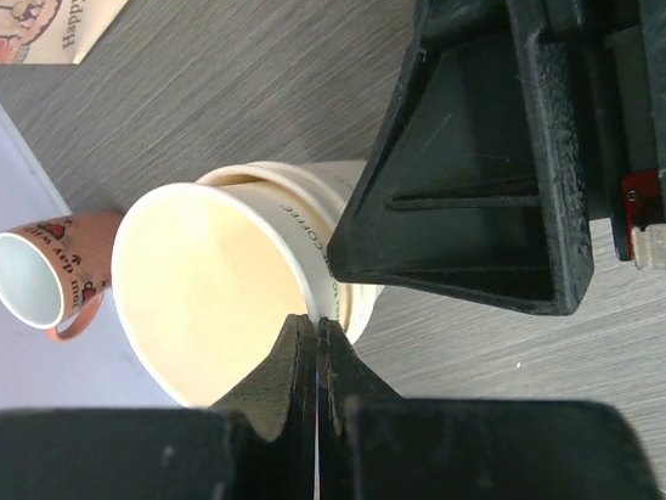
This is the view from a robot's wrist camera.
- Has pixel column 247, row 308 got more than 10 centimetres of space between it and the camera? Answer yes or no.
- yes
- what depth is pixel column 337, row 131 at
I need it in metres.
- 0.291 metres
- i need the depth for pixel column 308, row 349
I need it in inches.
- 4.5 inches
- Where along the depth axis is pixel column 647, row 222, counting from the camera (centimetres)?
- 9.4 centimetres
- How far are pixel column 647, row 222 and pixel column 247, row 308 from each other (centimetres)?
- 14.0 centimetres
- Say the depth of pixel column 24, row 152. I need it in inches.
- 15.6 inches
